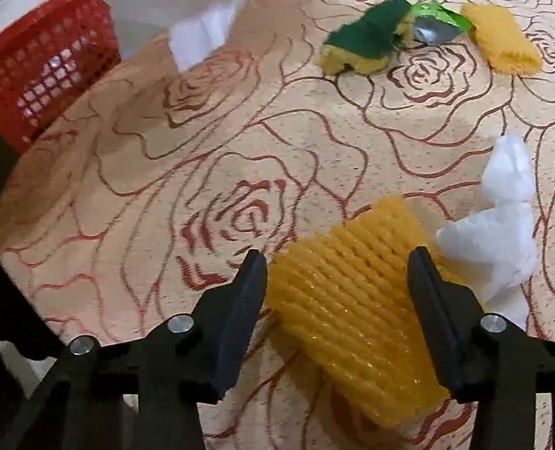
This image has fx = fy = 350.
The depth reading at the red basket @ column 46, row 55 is 22.0cm.
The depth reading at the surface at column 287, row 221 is 15.6cm.
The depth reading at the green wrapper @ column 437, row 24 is 19.0cm.
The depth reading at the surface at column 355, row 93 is 19.1cm.
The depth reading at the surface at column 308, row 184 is 16.4cm.
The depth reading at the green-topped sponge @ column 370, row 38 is 17.7cm.
